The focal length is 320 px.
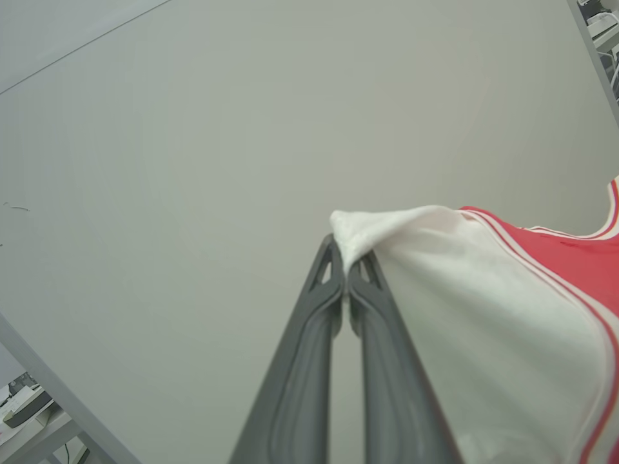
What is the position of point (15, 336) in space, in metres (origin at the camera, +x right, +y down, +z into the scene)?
(-0.448, 0.160, 0.495)

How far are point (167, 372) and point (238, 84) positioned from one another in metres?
0.48

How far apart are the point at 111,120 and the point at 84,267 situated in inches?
8.94

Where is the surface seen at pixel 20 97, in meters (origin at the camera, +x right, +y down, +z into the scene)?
(-0.417, -0.194, 0.456)

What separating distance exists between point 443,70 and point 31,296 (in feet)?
2.52

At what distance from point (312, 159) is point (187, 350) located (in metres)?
0.38

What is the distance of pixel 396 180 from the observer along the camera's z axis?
546 mm

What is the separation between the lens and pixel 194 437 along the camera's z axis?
1.805 feet

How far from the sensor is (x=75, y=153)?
0.47m

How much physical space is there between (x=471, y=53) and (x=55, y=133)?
0.69 m

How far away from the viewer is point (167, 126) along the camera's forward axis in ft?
1.60

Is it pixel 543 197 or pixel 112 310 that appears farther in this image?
pixel 543 197

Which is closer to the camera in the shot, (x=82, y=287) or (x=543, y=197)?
(x=82, y=287)

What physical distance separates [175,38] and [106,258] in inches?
13.88

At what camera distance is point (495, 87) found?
0.56 metres

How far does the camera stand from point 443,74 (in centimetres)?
53.6

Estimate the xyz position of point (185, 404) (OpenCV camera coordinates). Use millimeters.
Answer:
(-206, 288, 541)

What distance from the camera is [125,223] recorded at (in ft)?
1.63

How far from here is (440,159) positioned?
21.84 inches

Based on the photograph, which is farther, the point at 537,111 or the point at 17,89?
the point at 537,111

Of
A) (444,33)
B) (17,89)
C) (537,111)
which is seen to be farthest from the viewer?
(537,111)

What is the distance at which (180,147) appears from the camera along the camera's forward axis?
49.3 centimetres

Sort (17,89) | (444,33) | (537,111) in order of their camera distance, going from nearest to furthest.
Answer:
(17,89), (444,33), (537,111)
